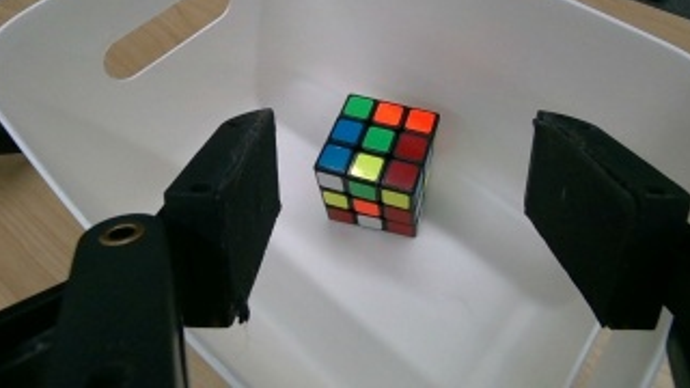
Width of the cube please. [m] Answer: I'd put it at 0.058 m.
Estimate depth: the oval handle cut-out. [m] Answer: Estimated at 0.399 m.
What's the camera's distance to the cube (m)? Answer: It's roughly 0.247 m from the lens.
